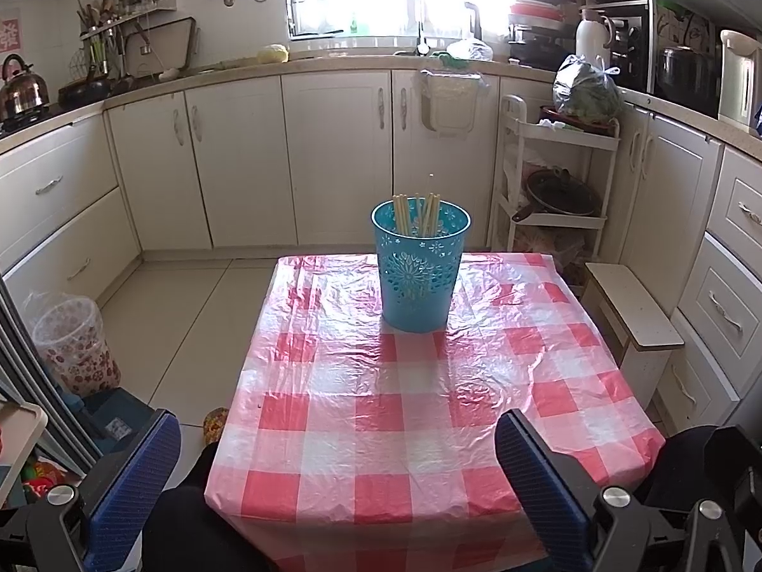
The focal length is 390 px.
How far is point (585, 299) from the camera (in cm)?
100.1
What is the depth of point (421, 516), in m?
0.325
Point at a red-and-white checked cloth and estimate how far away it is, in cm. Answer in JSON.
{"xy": [427, 416], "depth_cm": 43.0}
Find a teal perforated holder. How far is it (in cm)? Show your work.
Pixel: (421, 270)
Edge pixels: (378, 266), (458, 266)
Span in the image = 458 - 378 = 80 px
Actual span ≈ 10.7 cm
Distance from the camera = focal length * actual span / span in the image = 390 * 10.7 / 80 = 52.2 cm
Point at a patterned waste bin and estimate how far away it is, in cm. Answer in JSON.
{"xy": [75, 341], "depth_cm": 87.8}
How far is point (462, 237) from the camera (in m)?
0.475
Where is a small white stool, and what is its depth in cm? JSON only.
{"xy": [633, 320], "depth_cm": 76.7}
